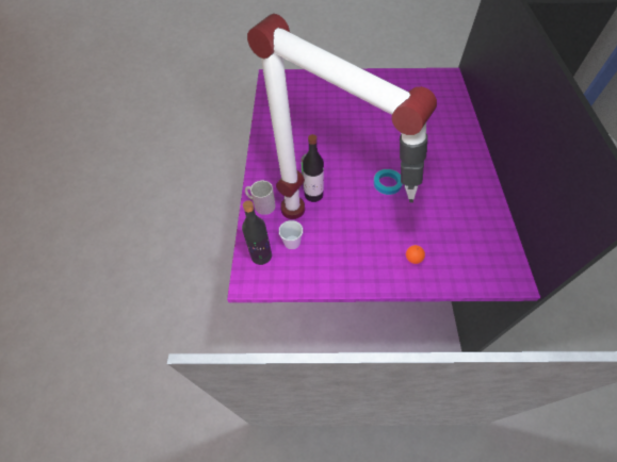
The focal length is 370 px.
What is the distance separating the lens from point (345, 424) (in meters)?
1.687

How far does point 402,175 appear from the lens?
911 mm

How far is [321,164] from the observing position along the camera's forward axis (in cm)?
132.2

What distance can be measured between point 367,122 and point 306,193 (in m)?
0.524

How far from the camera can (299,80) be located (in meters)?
1.906

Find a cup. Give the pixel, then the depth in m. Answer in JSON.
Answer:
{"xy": [291, 233], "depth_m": 1.375}

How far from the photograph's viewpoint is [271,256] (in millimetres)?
1329

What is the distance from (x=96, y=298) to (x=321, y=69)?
1944 millimetres

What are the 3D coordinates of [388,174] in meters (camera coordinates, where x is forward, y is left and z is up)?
(1.523, -0.327, 0.233)

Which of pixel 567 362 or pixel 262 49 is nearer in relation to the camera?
pixel 567 362

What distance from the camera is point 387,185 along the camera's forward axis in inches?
59.44

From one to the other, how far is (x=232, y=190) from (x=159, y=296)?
0.843 metres

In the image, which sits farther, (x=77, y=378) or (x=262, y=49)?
(x=77, y=378)

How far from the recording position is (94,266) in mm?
2262

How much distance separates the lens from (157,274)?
2.222 meters

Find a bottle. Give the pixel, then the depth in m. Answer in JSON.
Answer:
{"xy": [313, 171], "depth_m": 1.327}

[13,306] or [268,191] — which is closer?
[268,191]

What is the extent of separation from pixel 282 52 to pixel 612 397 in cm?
216.1

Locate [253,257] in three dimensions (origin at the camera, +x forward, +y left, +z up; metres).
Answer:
(1.290, 0.190, -0.089)
